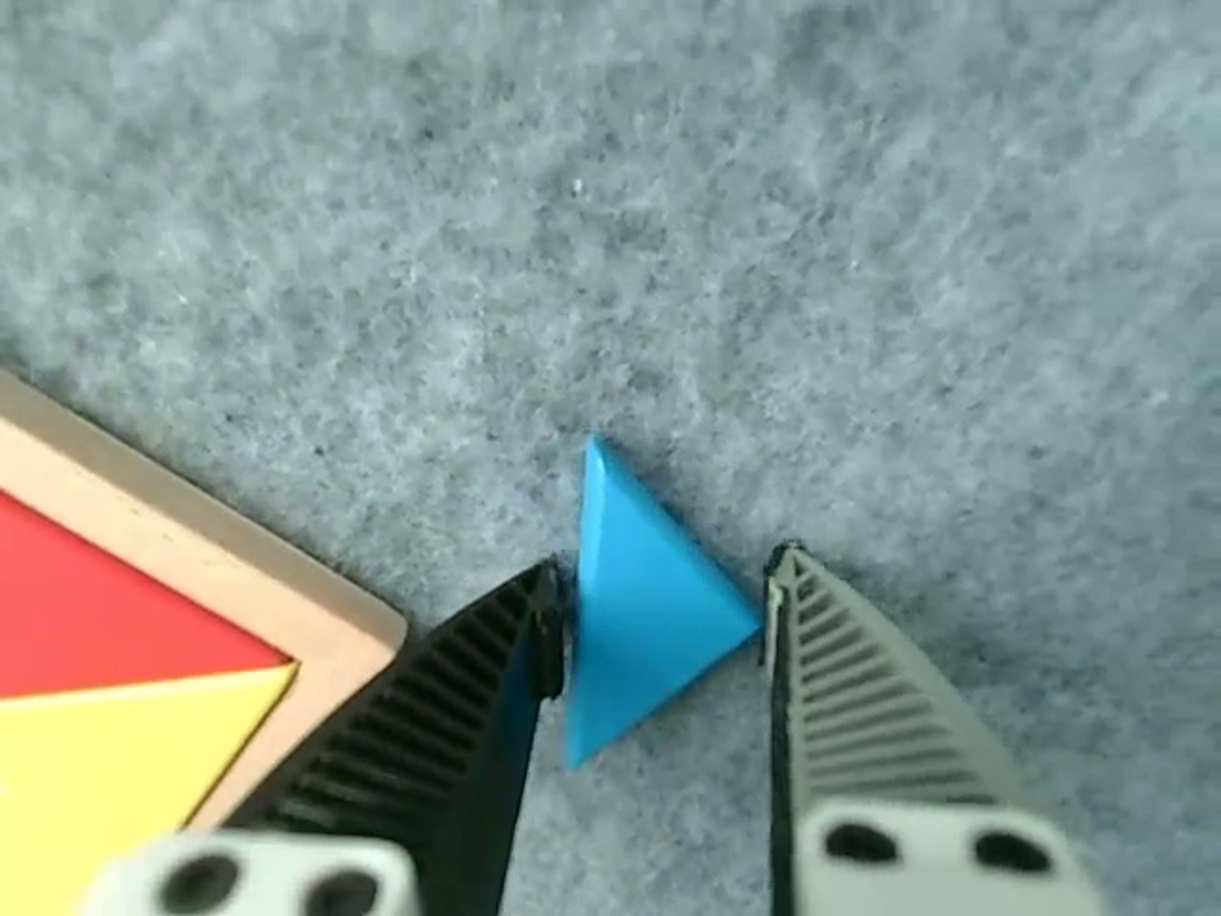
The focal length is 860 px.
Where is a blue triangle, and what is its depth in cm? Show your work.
Position in the image: (640, 621)
Endpoints: (578, 600), (755, 614)
Size in the image = sqrt((755 - 578)^2 + (614 - 600)^2) = 178 px
Real size ≈ 2.4 cm
Distance from the camera = focal length * real size / size in the image = 860 * 2.4 / 178 = 11.6 cm
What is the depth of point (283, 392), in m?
0.11
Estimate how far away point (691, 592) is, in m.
0.12
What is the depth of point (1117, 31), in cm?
9.3
